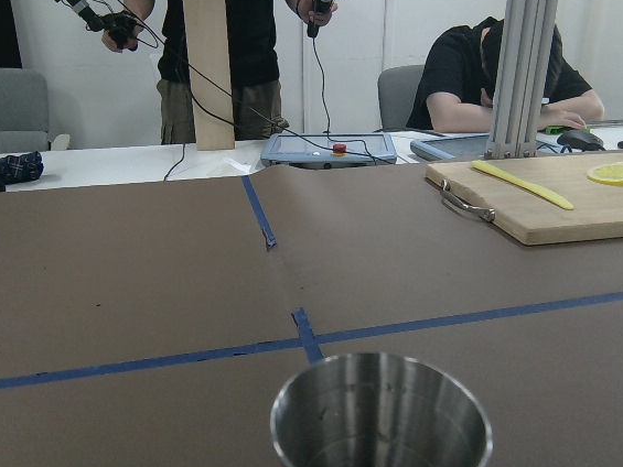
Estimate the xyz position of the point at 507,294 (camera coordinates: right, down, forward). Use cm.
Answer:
(15.3, 4.8, 39.9)

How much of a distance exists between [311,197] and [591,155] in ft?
1.36

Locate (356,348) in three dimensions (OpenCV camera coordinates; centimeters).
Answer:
(3.0, 7.6, 33.6)

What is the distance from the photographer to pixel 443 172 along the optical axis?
2.127 feet

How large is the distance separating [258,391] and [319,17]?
1.21 metres

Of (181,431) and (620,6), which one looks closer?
(181,431)

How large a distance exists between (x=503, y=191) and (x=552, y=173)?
112mm

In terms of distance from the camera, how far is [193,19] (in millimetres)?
1159

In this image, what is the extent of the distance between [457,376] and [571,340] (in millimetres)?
93

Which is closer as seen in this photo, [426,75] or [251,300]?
[251,300]

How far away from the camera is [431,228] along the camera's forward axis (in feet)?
1.72

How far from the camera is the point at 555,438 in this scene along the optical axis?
10.31 inches

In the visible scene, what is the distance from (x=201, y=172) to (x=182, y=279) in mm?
704

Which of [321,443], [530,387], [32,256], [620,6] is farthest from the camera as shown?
[620,6]

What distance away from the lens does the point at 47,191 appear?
0.65m

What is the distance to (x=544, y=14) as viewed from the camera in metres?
0.68

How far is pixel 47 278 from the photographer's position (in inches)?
16.92

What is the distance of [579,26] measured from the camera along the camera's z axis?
97.78 inches

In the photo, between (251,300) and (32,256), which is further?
(32,256)

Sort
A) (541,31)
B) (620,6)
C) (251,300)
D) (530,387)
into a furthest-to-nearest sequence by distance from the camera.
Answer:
(620,6)
(541,31)
(251,300)
(530,387)

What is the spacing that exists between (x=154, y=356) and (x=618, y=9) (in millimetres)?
2738

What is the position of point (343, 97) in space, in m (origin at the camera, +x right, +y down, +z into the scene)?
(0.165, -0.705, 2.653)

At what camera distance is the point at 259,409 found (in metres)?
0.28
